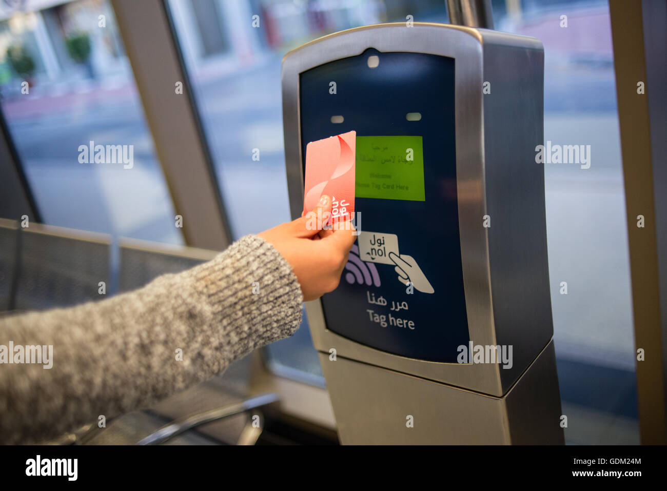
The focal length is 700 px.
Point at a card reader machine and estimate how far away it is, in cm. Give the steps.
Location: (432, 233)
Edge pixels: (409, 26), (459, 443)
Apparent span = √((459 − 409)² + (443 − 26)²) = 420 px
True span ≈ 44.8 cm
Distance = focal length × true span ÷ apparent span = 700 × 44.8 ÷ 420 = 74.7 cm
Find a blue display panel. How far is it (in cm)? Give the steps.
Location: (387, 219)
Edge pixels: (377, 51), (417, 358)
Apparent span = √((417 − 377)² + (358 − 51)²) = 310 px
True span ≈ 33.3 cm
Distance = focal length × true span ÷ apparent span = 700 × 33.3 ÷ 310 = 75.2 cm
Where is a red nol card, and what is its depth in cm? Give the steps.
Location: (331, 174)
Edge pixels: (331, 217), (333, 136)
Apparent span = √((333 − 331)² + (217 − 136)²) = 81 px
True span ≈ 8.5 cm
Distance = focal length × true span ÷ apparent span = 700 × 8.5 ÷ 81 = 73.5 cm
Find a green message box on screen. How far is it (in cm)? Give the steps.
Location: (389, 168)
Edge pixels: (356, 159), (423, 177)
Apparent span = √((423 − 356)² + (177 − 159)²) = 69 px
True span ≈ 7.3 cm
Distance = focal length × true span ÷ apparent span = 700 × 7.3 ÷ 69 = 74.1 cm
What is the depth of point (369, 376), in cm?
85.8
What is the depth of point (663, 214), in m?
0.859
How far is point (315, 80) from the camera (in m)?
0.787
